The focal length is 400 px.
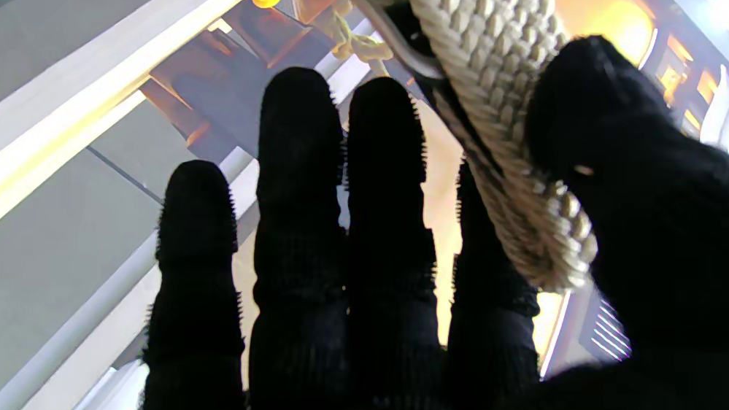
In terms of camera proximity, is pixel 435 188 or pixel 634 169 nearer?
pixel 634 169

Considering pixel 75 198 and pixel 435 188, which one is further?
pixel 435 188

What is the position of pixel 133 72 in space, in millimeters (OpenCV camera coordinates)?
(-208, -120, 357)

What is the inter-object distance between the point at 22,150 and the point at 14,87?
0.182ft

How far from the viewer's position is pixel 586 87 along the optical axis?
70 mm

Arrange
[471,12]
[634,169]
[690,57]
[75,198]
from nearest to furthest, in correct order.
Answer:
[634,169] → [471,12] → [75,198] → [690,57]

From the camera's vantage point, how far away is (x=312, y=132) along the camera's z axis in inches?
3.81

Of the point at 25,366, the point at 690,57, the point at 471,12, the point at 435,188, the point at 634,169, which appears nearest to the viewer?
the point at 634,169

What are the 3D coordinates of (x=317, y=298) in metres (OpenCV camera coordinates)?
(-0.011, 0.021, 0.092)

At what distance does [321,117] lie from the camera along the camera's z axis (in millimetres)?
99

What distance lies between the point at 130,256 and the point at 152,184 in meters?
0.061

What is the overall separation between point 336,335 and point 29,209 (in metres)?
0.328

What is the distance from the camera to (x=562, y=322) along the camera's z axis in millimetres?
480

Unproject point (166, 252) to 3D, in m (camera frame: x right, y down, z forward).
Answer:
(-0.052, 0.012, 0.106)

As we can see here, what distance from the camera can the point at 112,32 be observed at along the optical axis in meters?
0.360

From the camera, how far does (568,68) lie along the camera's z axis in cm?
7.3

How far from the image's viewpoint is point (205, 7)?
0.398m

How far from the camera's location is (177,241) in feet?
0.344

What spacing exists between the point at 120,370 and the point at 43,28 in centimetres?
29.5

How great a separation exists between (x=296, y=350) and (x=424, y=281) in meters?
0.035

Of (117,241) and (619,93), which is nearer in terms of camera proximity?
(619,93)

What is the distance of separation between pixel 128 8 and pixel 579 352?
609 mm

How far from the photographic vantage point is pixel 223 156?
367 mm
